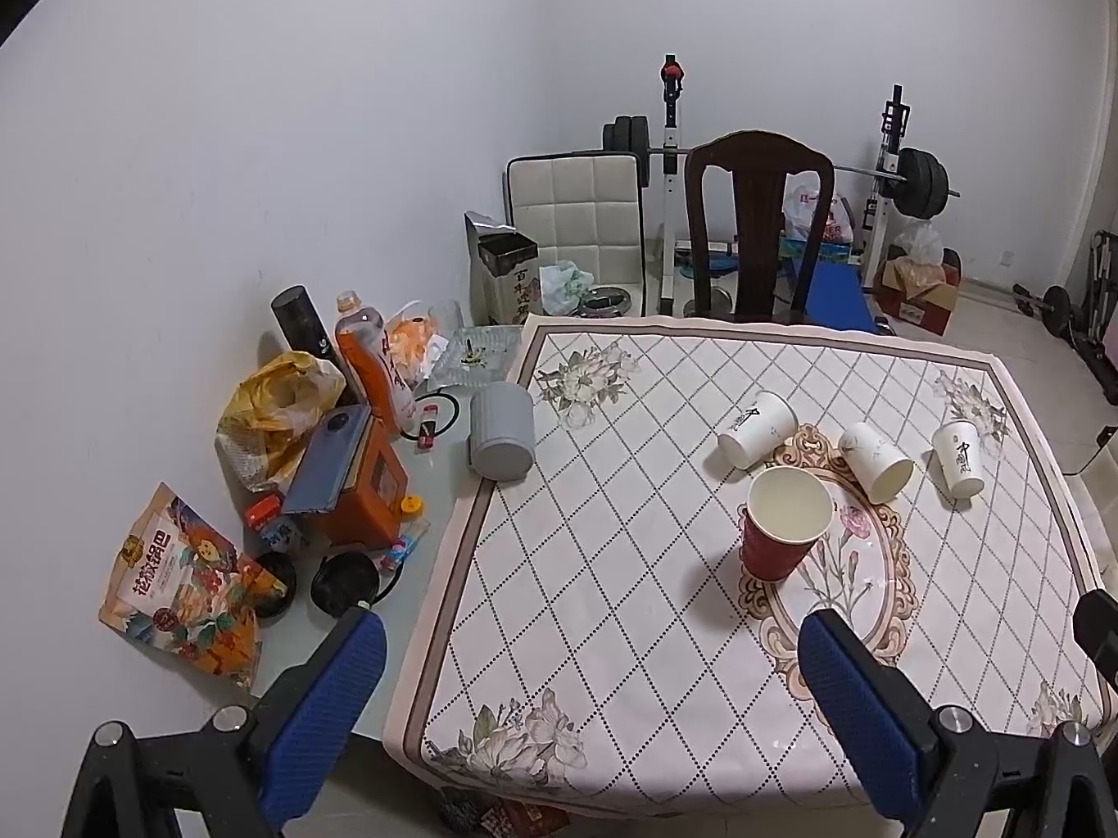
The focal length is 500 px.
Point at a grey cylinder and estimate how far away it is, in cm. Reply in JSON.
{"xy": [500, 446], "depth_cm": 59.0}
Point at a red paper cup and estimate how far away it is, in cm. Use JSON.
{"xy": [791, 509], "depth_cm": 45.4}
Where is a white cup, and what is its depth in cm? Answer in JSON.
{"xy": [878, 461], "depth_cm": 53.2}
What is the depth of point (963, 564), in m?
0.492
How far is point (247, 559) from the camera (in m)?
0.498
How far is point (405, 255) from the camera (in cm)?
89.9
